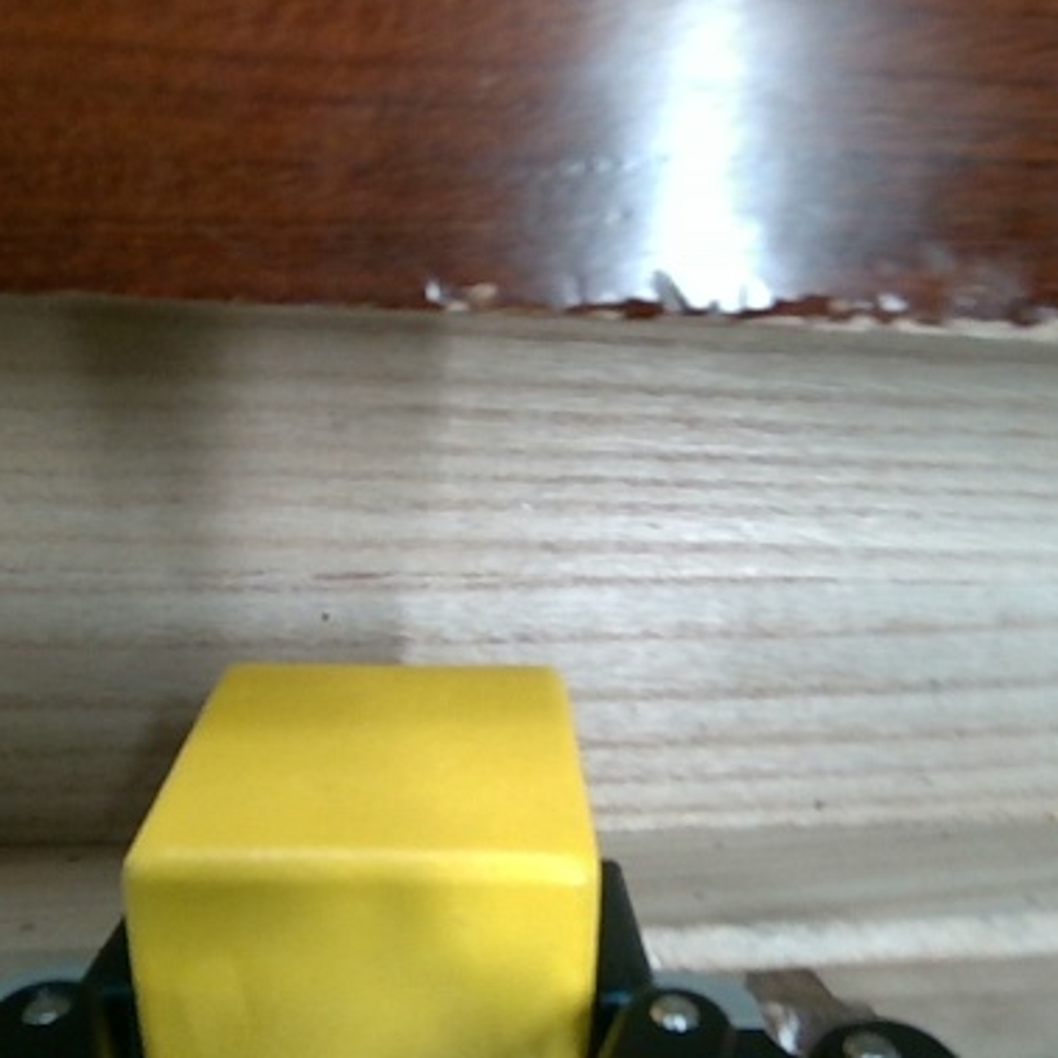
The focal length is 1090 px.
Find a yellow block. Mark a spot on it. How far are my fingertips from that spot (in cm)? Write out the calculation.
Where the fingertips would meet: at (397, 919), depth ≈ 16.4 cm
Yellow block: at (365, 855), depth ≈ 11.5 cm
Forward = object depth - fingertip depth = 11.5 - 16.4 = -4.9 cm
Right of the fingertips ≈ 0.0 cm
Down from the fingertips ≈ -2.5 cm
Distance = √(forward² + right² + down²) = √((-4.9)² + 0.0² + (-2.5)²) = 5.5 cm
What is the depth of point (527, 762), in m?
0.134
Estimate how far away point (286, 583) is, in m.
0.219
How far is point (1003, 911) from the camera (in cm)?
21.4
